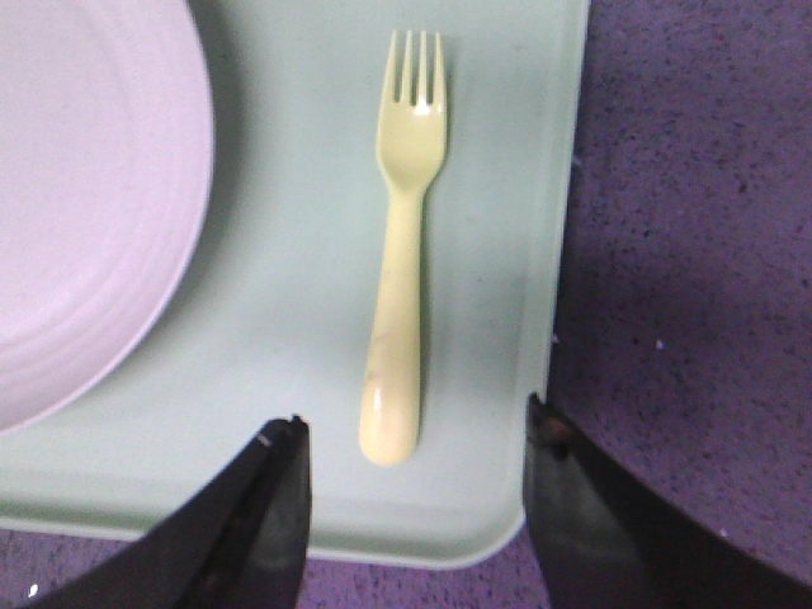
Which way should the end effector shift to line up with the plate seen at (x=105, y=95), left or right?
left
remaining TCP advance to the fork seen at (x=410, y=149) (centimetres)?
~13.6 cm
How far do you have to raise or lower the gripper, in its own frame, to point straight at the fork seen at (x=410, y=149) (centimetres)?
up by 3.9 cm
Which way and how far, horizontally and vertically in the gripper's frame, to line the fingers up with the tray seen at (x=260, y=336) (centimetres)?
left by 5.7 cm, down by 2.9 cm
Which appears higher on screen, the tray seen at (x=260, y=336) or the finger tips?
the tray seen at (x=260, y=336)
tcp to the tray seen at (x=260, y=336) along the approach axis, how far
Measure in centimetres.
~11.7 cm
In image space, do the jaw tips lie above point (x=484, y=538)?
yes
